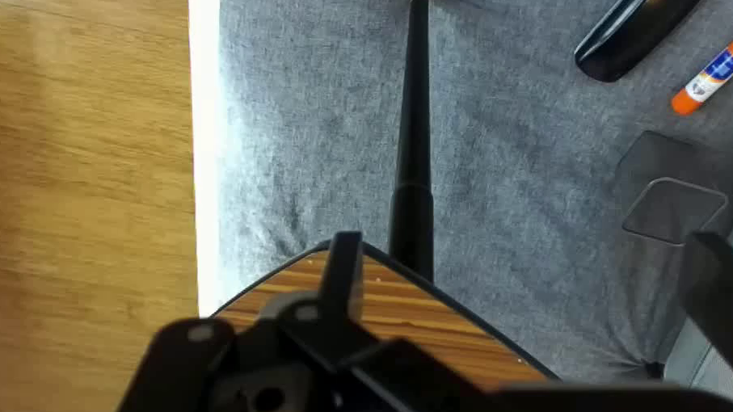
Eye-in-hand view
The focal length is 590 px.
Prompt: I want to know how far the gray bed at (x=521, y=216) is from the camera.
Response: 81.2 centimetres

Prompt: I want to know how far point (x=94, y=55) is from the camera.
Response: 120.9 centimetres

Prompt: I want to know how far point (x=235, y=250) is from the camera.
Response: 88.2 centimetres

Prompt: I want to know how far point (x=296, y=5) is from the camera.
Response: 67.9 centimetres

